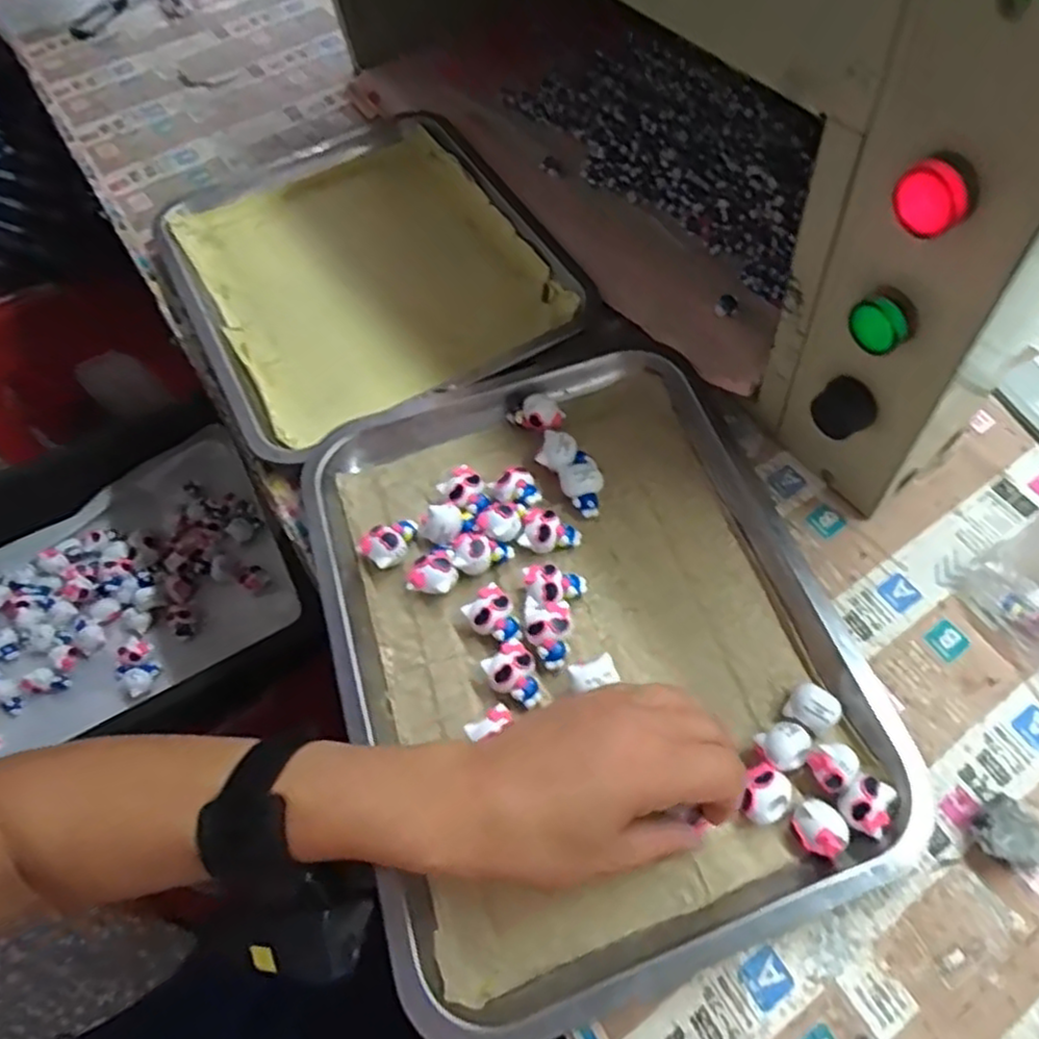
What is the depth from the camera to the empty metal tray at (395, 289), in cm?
60.2
